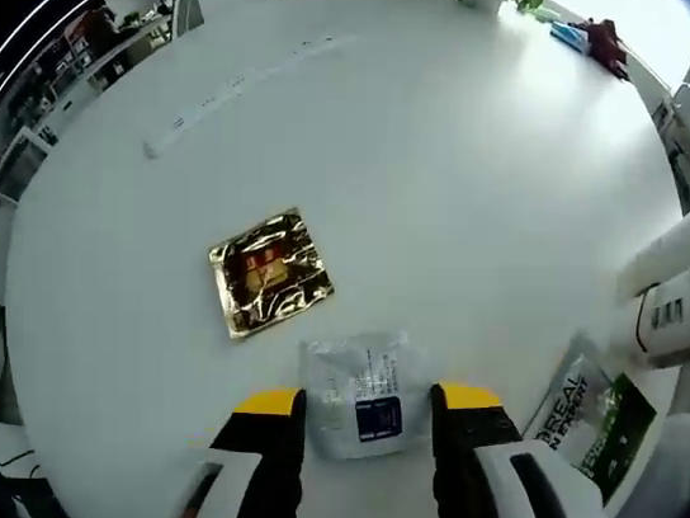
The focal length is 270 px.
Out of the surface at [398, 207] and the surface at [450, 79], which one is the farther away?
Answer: the surface at [450, 79]
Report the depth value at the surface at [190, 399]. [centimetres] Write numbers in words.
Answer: twelve centimetres
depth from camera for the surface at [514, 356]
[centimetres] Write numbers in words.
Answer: twelve centimetres
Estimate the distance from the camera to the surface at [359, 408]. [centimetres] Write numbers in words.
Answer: twelve centimetres
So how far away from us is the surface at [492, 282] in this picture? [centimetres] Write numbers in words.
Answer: fourteen centimetres
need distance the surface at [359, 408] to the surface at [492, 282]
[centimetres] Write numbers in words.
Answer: ten centimetres
